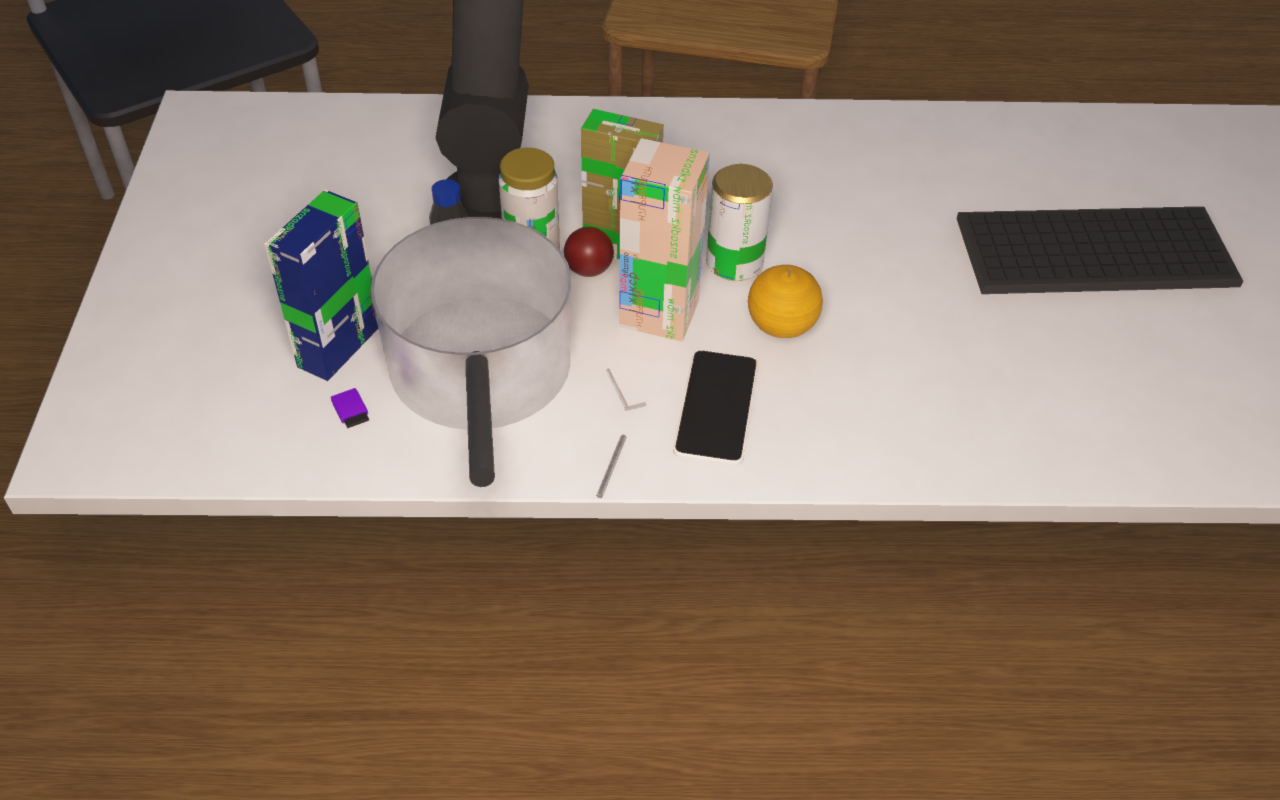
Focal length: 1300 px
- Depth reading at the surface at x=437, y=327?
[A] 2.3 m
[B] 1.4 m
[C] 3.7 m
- B
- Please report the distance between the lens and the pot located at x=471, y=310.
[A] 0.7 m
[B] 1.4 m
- B
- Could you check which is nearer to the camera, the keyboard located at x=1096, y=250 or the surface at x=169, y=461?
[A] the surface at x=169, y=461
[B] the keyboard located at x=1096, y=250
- A
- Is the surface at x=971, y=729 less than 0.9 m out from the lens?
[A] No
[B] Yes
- A
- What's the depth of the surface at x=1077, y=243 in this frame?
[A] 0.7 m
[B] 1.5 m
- B
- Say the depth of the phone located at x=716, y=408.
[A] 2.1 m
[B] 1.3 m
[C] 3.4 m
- B
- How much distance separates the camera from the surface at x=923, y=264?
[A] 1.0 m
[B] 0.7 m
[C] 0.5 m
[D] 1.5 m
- D
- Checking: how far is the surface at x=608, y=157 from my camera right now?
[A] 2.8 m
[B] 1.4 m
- B
